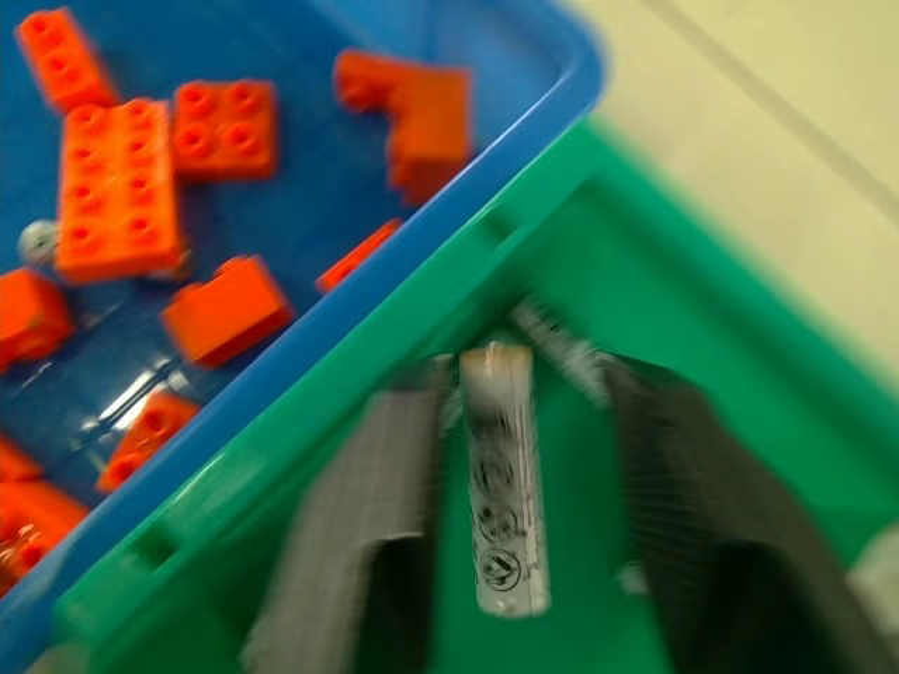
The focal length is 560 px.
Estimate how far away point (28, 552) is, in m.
0.137
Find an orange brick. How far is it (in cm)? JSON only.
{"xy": [217, 319], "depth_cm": 15.5}
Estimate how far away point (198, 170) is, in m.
0.175
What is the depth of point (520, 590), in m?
0.114
